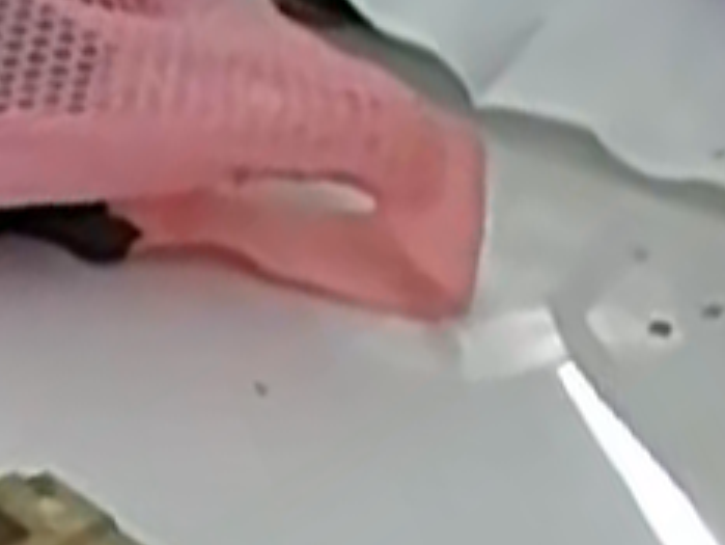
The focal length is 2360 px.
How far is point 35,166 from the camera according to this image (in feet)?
1.504

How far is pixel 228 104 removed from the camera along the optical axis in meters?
0.468

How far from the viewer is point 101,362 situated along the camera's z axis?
0.465 m

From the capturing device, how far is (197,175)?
475 millimetres

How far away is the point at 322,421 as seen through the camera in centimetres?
45.8

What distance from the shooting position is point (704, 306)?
50.4 centimetres

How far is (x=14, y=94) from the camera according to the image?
0.458 metres

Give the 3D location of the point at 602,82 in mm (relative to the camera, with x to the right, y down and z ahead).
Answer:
(56, -45, 564)

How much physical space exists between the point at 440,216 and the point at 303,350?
0.127 feet

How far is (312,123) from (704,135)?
0.117 meters

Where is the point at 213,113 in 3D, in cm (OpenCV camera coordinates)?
(-2.9, -3.1, 46.7)

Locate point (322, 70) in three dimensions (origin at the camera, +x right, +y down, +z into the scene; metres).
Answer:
(-0.008, -0.040, 0.465)

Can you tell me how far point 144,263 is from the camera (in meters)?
0.482

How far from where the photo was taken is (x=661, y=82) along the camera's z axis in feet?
1.853
